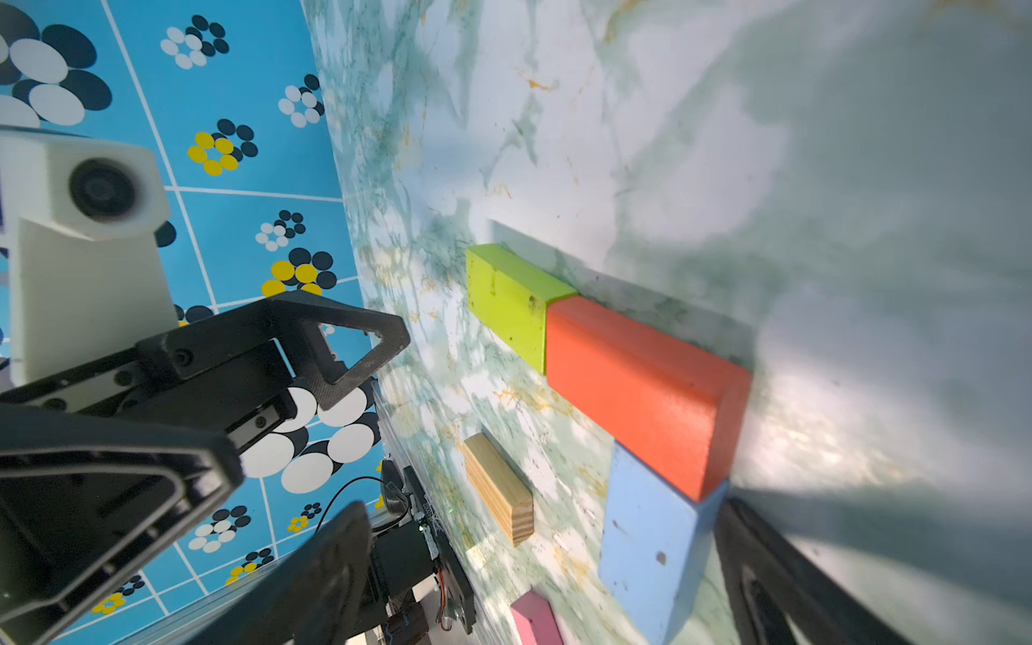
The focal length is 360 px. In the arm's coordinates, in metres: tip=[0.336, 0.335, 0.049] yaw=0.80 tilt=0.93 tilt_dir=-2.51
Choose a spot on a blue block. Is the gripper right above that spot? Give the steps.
Blue block: at (657, 531)
Going straight down, the gripper lands at: (635, 457)
Error right in the picture ~ 0.019 m
Error up in the picture ~ -0.002 m
Picture right, in the arm's axes = (cos(yaw), sin(yaw)) = (cos(0.80), sin(0.80)) = (0.697, 0.717)
Picture up, in the arm's axes = (-sin(yaw), cos(yaw)) = (-0.717, 0.697)
Move = error right * picture right + error up * picture up = 0.019 * (0.697, 0.717) + (-0.002) * (-0.717, 0.697) = (0.015, 0.012) m
New position = tip + move = (0.336, 0.335) + (0.015, 0.012) = (0.351, 0.347) m
Distance to move = sqrt(0.015**2 + 0.012**2) = 0.019 m
Lined up (within 0.02 m)? 0.019 < 0.02, so yes
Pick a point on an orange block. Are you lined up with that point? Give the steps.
Orange block: at (664, 395)
Going straight down, the gripper lands at: (635, 457)
Error right in the picture ~ 0.018 m
Error up in the picture ~ 0.036 m
Picture right, in the arm's axes = (cos(yaw), sin(yaw)) = (cos(0.80), sin(0.80)) = (0.697, 0.717)
Picture up, in the arm's axes = (-sin(yaw), cos(yaw)) = (-0.717, 0.697)
Move = error right * picture right + error up * picture up = 0.018 * (0.697, 0.717) + 0.036 * (-0.717, 0.697) = (-0.013, 0.038) m
New position = tip + move = (0.336, 0.335) + (-0.013, 0.038) = (0.323, 0.373) m
Distance to move = sqrt((-0.013)**2 + 0.038**2) = 0.040 m
Lined up (within 0.02 m)? 0.040 >= 0.02, so no
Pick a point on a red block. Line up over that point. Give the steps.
Red block: at (532, 612)
Going straight down, the gripper lands at: (635, 457)
Error right in the picture ~ -0.053 m
Error up in the picture ~ -0.131 m
Picture right, in the arm's axes = (cos(yaw), sin(yaw)) = (cos(0.80), sin(0.80)) = (0.697, 0.717)
Picture up, in the arm's axes = (-sin(yaw), cos(yaw)) = (-0.717, 0.697)
Move = error right * picture right + error up * picture up = -0.053 * (0.697, 0.717) + (-0.131) * (-0.717, 0.697) = (0.057, -0.129) m
New position = tip + move = (0.336, 0.335) + (0.057, -0.129) = (0.393, 0.206) m
Distance to move = sqrt(0.057**2 + (-0.129)**2) = 0.141 m
Lined up already (within 0.02 m)? 0.141 >= 0.02, so no
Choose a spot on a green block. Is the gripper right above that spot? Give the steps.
Green block: at (514, 292)
Going straight down, the gripper lands at: (635, 457)
Error right in the picture ~ -0.045 m
Error up in the picture ~ 0.044 m
Picture right, in the arm's axes = (cos(yaw), sin(yaw)) = (cos(0.80), sin(0.80)) = (0.697, 0.717)
Picture up, in the arm's axes = (-sin(yaw), cos(yaw)) = (-0.717, 0.697)
Move = error right * picture right + error up * picture up = -0.045 * (0.697, 0.717) + 0.044 * (-0.717, 0.697) = (-0.063, -0.002) m
New position = tip + move = (0.336, 0.335) + (-0.063, -0.002) = (0.273, 0.333) m
Distance to move = sqrt((-0.063)**2 + (-0.002)**2) = 0.063 m
Lined up (within 0.02 m)? 0.063 >= 0.02, so no
